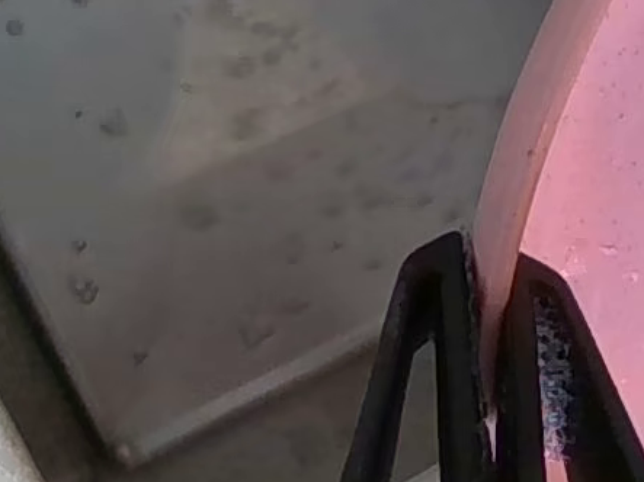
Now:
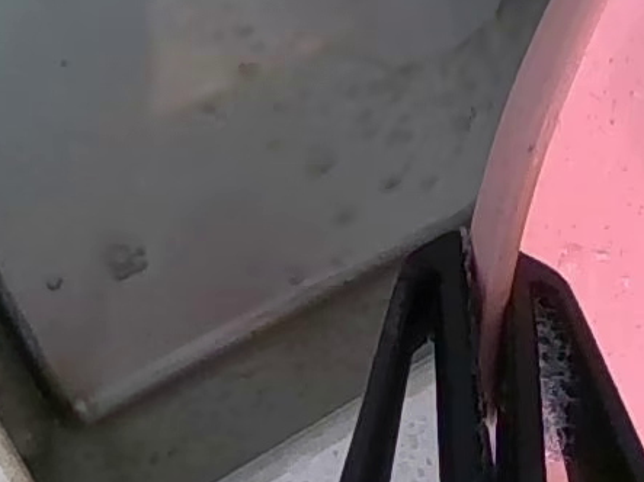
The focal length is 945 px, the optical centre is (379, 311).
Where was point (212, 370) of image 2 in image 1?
[252, 418]
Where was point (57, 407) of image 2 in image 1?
[101, 452]
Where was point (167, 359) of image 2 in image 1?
[208, 405]
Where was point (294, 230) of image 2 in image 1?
[336, 279]
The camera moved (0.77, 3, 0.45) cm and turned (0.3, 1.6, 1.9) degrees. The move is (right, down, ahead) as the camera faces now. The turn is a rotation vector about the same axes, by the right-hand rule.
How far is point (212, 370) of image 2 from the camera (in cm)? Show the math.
In image 1: (252, 418)
Lens distortion: small
Without the rotation = (252, 418) rotated by (-0.3, -1.6, -1.9) degrees = (229, 428)
Parallax in y = 428 − 370 = 58 px
Pixels from centre = 428 − 311 = 117 px
Depth = (focal length × move down − pixels from centre × move ahead) ÷ parallax = (945 × 3 − 117 × 0.45) ÷ 58 = (2835 − 52.65) ÷ 58 = 2782.35 ÷ 58 = 48.0 cm
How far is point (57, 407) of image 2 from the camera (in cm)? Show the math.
In image 1: (101, 452)
Lens distortion: small
Without the rotation = (101, 452) rotated by (-0.3, -1.6, -1.9) degrees = (77, 468)
Parallax in y = 468 − 407 = 61 px
Pixels from centre = 468 − 311 = 157 px
Depth = (focal length × move down − pixels from centre × move ahead) ÷ parallax = (945 × 3 − 157 × 0.45) ÷ 61 = (2835 − 70.65) ÷ 61 = 2764.35 ÷ 61 = 45.3 cm
